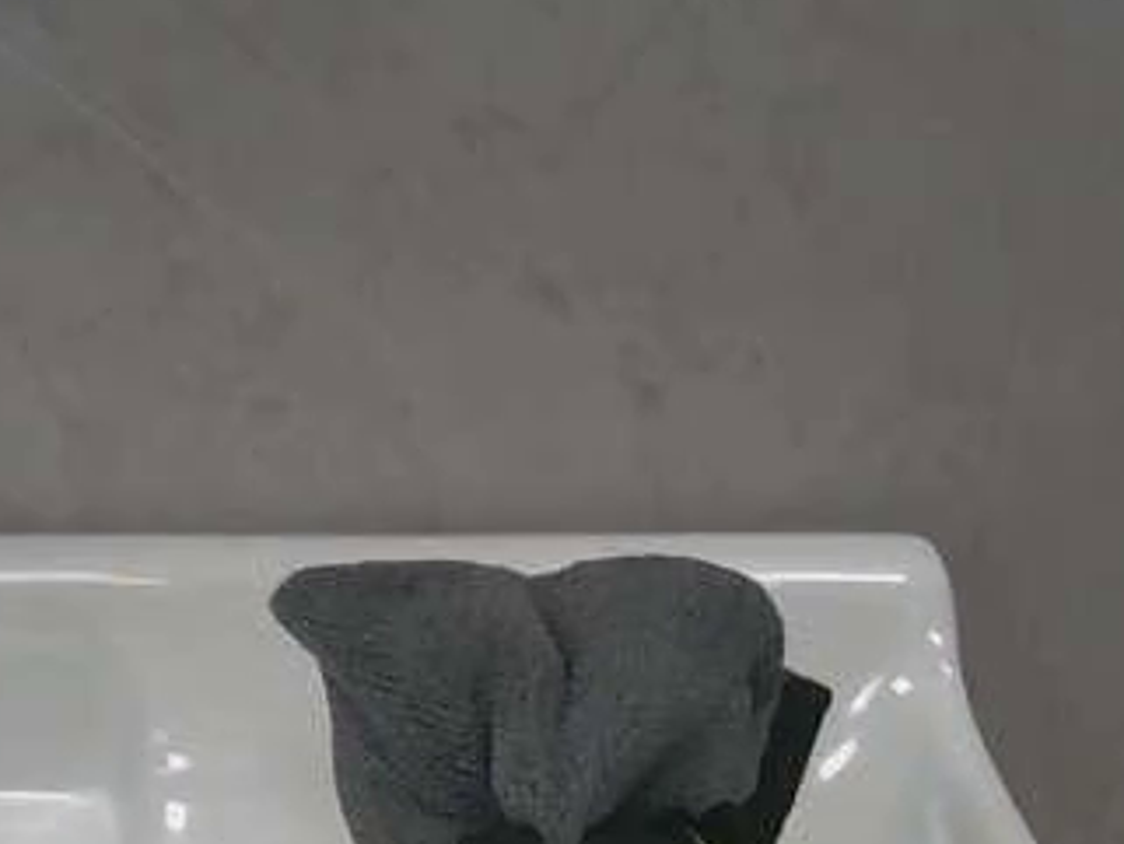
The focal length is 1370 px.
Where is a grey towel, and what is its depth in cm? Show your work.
Position in the image: (586, 691)
Edges: (333, 724), (767, 715)
Size in pixels = √((767 − 333)² + (724 − 715)²) = 434 px
Physical size ≈ 6.7 cm
Depth = focal length × physical size ÷ size in pixels = 1370 × 6.7 ÷ 434 = 21.1 cm
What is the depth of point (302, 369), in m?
0.35
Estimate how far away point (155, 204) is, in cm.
33.1
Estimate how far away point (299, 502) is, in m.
0.37
